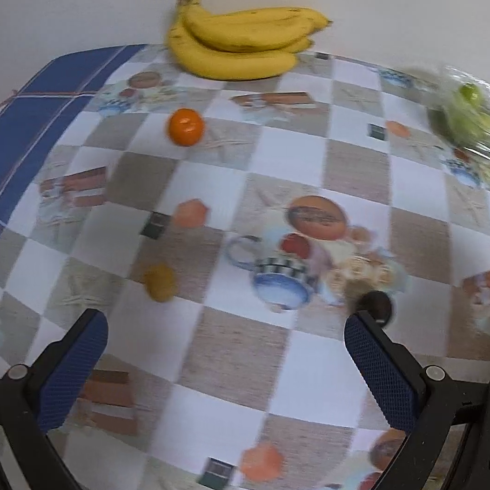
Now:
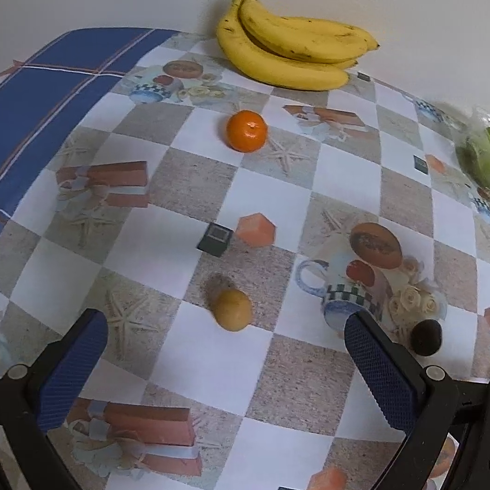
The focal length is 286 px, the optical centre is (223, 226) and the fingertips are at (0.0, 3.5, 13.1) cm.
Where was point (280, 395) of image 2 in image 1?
[208, 365]
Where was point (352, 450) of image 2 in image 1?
[288, 429]
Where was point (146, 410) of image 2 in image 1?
[94, 373]
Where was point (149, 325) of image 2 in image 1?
[101, 300]
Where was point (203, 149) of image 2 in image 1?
[151, 149]
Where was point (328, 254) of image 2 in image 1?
[261, 229]
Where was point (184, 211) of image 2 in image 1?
[132, 204]
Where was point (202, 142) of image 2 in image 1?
[151, 143]
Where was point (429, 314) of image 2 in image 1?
[382, 286]
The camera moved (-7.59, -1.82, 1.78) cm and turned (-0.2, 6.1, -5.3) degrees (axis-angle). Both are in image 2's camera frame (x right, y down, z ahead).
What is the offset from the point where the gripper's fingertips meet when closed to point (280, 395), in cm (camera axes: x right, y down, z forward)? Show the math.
Match in image 1: (208, 365)
Lens distortion: too large to triangulate
Estimated depth ≈ 16.1 cm
Right of the camera ≈ 3.7 cm
Down from the camera ≈ 11.0 cm
Offset = (right, down, depth) − fingertips = (3.7, 11.0, 16.1) − (0.0, 3.5, 13.1) = (3.7, 7.5, 3.0) cm
Between the fingers? no
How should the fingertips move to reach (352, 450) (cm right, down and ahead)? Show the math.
Match in image 1: (288, 429)
Lens distortion: too large to triangulate
Estimated depth ≈ 13.9 cm
Right of the camera ≈ 9.0 cm
Down from the camera ≈ 15.7 cm
Offset = (right, down, depth) − fingertips = (9.0, 15.7, 13.9) − (0.0, 3.5, 13.1) = (9.0, 12.2, 0.8) cm
Between the fingers? no
